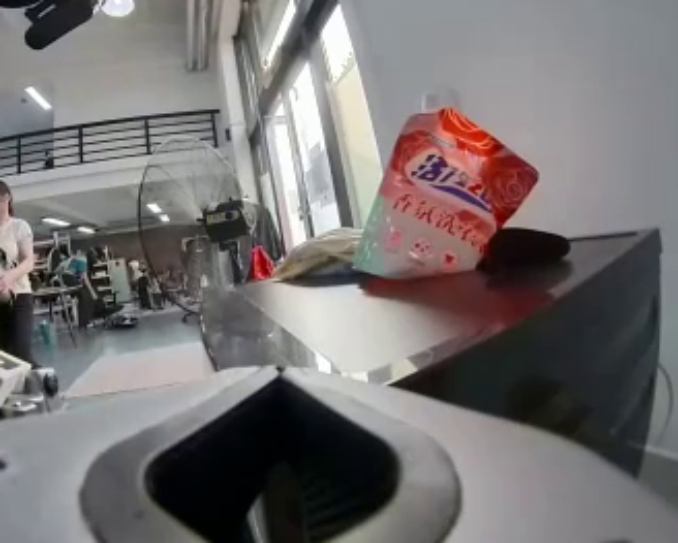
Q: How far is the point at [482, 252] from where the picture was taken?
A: ~14.2 inches.
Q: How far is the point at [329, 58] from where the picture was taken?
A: ~78.2 inches.
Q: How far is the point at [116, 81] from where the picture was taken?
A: ~153.7 inches.
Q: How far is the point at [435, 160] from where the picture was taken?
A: ~15.6 inches.
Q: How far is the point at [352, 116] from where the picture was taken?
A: ~76.2 inches.
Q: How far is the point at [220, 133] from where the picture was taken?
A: ~195.8 inches.
